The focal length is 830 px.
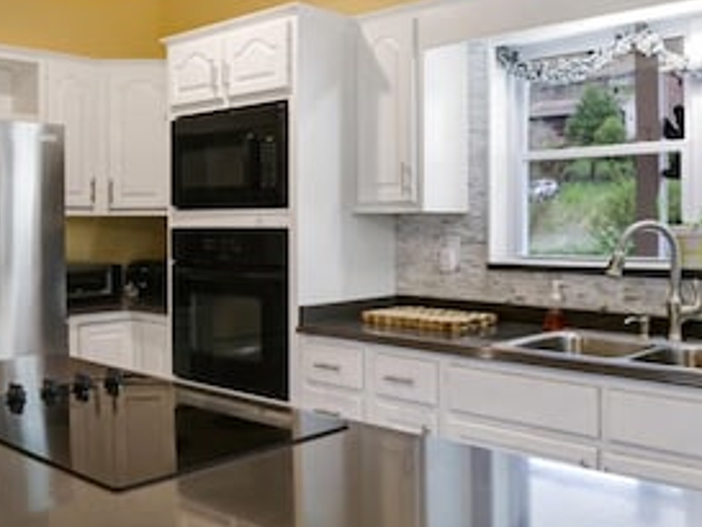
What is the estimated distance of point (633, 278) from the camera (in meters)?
3.03

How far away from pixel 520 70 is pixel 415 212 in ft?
2.38

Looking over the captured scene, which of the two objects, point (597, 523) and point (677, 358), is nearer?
point (597, 523)

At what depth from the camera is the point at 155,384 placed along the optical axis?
1899mm

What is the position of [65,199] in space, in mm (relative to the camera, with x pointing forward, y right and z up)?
(3738, -1325, 299)

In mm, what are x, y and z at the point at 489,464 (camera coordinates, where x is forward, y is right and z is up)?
(1356, 218, -319)

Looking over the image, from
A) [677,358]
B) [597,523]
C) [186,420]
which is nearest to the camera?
[597,523]

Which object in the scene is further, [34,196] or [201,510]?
[34,196]

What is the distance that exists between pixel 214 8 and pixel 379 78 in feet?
4.66

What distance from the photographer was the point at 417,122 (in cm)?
322

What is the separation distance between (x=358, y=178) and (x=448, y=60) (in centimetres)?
59

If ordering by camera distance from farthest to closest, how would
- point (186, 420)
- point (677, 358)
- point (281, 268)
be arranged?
point (281, 268)
point (677, 358)
point (186, 420)

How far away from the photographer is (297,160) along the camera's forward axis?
3173 millimetres

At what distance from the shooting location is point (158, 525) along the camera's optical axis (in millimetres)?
1044

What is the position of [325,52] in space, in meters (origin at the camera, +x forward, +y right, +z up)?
(3.27, -0.11, 0.84)

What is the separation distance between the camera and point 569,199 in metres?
3.32

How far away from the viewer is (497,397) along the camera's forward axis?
2.65 m

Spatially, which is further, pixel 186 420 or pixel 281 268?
pixel 281 268

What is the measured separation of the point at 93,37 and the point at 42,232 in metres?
1.43

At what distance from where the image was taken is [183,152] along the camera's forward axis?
3.58m

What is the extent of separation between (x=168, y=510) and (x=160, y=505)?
2cm

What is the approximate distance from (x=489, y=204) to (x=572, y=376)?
1.09 metres

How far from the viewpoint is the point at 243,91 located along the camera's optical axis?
3327mm
